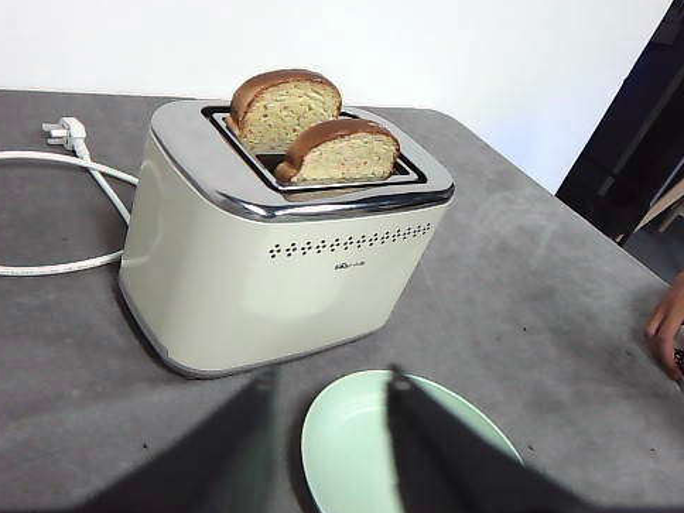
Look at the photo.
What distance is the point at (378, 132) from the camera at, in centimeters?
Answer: The point at (378, 132) appears at a camera distance of 46.6 centimetres.
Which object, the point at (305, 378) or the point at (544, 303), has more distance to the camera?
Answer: Measured from the camera, the farther of the point at (305, 378) and the point at (544, 303) is the point at (544, 303).
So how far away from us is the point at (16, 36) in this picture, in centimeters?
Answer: The range from the camera to the point at (16, 36) is 73.3 centimetres.
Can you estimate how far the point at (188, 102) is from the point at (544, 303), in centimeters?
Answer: The direct distance between the point at (544, 303) and the point at (188, 102) works out to 51.8 centimetres.
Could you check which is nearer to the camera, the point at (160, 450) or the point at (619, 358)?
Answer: In this photo, of the point at (160, 450) and the point at (619, 358), the one closer to the camera is the point at (160, 450).
